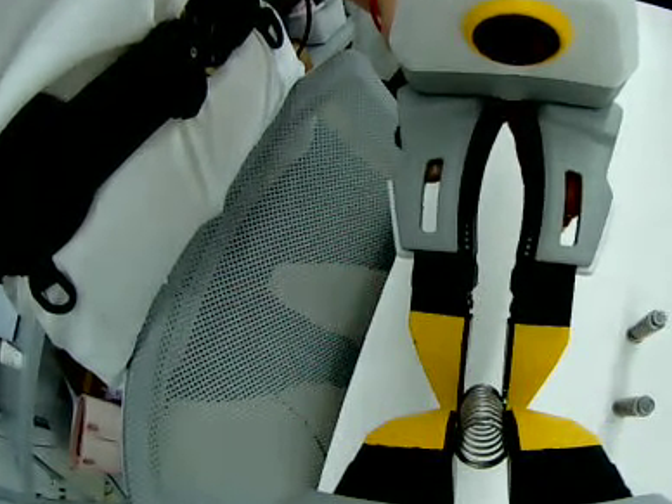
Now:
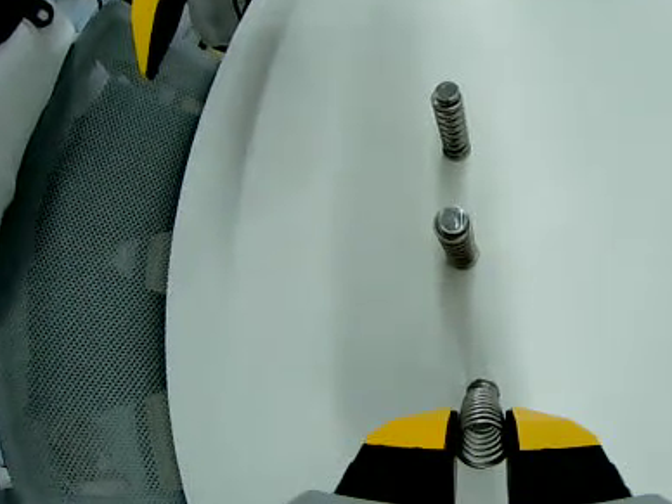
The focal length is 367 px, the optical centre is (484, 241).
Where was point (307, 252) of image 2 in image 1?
hidden
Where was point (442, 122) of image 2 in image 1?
[646, 323]
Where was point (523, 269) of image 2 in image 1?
[655, 420]
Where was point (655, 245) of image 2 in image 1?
out of view
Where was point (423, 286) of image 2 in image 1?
[594, 417]
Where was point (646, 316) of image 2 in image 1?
out of view
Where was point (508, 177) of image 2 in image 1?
[662, 358]
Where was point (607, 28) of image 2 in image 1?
out of view
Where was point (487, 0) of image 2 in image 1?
out of view
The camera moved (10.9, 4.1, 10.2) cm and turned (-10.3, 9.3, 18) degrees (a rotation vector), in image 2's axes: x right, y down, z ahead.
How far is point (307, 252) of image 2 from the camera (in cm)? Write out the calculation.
Same point in image 1: hidden, so can't triangulate
Depth ≈ 19.9 cm
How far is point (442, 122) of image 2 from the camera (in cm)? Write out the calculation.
Same point in image 1: (646, 323)
Lens distortion: too large to triangulate
Depth ≈ 17.7 cm
